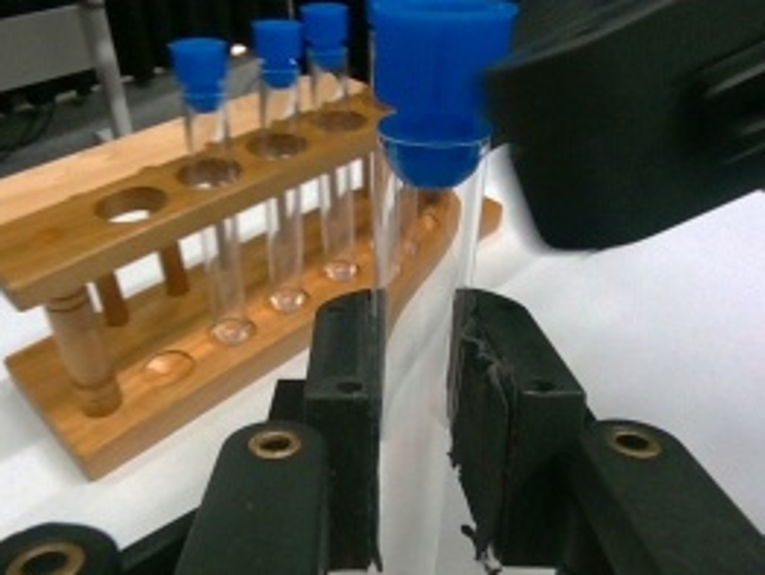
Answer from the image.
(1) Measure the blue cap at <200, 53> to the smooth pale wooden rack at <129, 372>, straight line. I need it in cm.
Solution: 11.9 centimetres
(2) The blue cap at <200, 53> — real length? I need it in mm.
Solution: 21 millimetres
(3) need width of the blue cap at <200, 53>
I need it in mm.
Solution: 14 millimetres
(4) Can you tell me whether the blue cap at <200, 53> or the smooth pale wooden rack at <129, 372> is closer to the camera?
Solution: the blue cap
